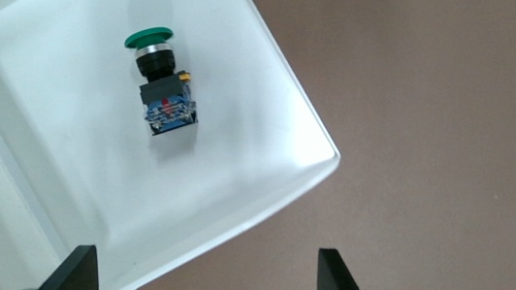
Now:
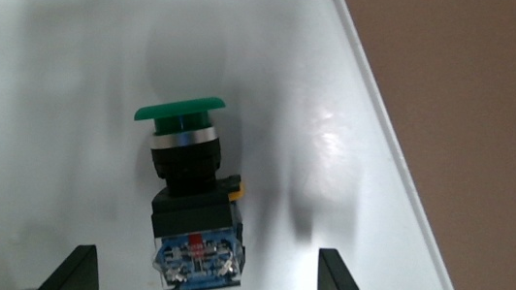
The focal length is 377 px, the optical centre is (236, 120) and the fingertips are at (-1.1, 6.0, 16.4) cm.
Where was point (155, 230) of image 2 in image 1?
[143, 100]
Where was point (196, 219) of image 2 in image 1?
[164, 91]
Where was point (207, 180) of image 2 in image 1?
[166, 69]
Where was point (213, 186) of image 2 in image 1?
[171, 73]
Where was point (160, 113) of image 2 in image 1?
[136, 36]
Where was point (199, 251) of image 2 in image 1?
[167, 108]
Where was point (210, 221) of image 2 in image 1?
[171, 90]
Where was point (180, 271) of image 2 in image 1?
[159, 120]
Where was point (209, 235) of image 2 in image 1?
[172, 98]
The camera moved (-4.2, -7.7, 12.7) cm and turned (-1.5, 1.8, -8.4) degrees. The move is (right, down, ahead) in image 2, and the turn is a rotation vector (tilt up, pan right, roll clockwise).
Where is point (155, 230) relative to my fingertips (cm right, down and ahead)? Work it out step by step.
Match in image 1: (143, 100)
Lens distortion: small
With the camera's turn undone = (143, 100) rotated by (1.5, -1.8, 8.4) degrees = (135, 76)
Disparity in y = 76 - 230 = -154 px
Pixels from centre = 76 - 120 = -44 px
Depth = (focal length * move down - pixels from centre * move ahead) / disparity = (377 * (-7.7) - (-44) * 12.7) / (-154) = (-2902.9 - (-558.8)) / (-154) = -2344.1 / (-154) = 15.2 cm
Right of the camera = (x - centre x) * depth / focal length = (155 - 236) * 15.2 / 377 = -3.3 cm
Down from the camera = (y - centre y) * depth / focal length = (230 - 120) * 15.2 / 377 = 4.4 cm
Offset = (right, down, depth) - fingertips = (-3.3, 4.4, 15.2) - (-1.1, 6.0, 16.4) = (-2.2, -1.6, -1.2) cm
Is that point where the fingertips would close? maybe
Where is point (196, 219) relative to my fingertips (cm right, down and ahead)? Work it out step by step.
Match in image 1: (164, 91)
Lens distortion: small
With the camera's turn undone = (164, 91) rotated by (1.5, -1.8, 8.4) degrees = (157, 70)
Disparity in y = 70 - 219 = -149 px
Pixels from centre = 70 - 120 = -50 px
Depth = (focal length * move down - pixels from centre * move ahead) / disparity = (377 * (-7.7) - (-50) * 12.7) / (-149) = (-2902.9 - (-635)) / (-149) = -2267.9 / (-149) = 15.2 cm
Right of the camera = (x - centre x) * depth / focal length = (196 - 236) * 15.2 / 377 = -1.6 cm
Down from the camera = (y - centre y) * depth / focal length = (219 - 120) * 15.2 / 377 = 4.0 cm
Offset = (right, down, depth) - fingertips = (-1.6, 4.0, 15.2) - (-1.1, 6.0, 16.4) = (-0.5, -2.0, -1.2) cm
Is that point where the fingertips would close? no
